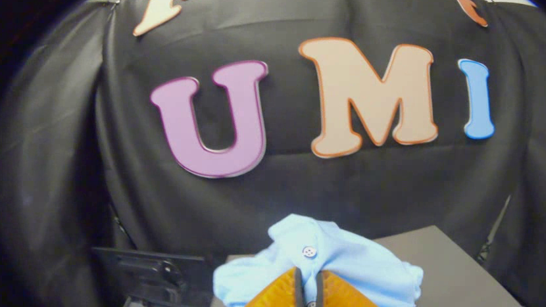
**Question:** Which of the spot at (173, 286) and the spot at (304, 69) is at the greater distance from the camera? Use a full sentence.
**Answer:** From the camera's viewpoint, the farther of the spot at (173, 286) and the spot at (304, 69) is the spot at (304, 69).

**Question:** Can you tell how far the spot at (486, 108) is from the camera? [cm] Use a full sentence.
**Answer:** The camera is separated from the spot at (486, 108) by 42.2 centimeters.

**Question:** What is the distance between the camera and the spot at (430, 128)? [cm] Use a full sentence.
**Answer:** Along the camera's viewing axis, the spot at (430, 128) is 45.3 centimeters out.

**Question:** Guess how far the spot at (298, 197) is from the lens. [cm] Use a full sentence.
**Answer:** The estimated depth of the spot at (298, 197) from the camera is 51.8 centimeters.

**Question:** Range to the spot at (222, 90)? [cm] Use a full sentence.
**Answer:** The spot at (222, 90) appears at a camera distance of 48.1 centimeters.

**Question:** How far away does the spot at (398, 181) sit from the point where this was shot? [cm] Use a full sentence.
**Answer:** The depth of the spot at (398, 181) is 49.3 centimeters.

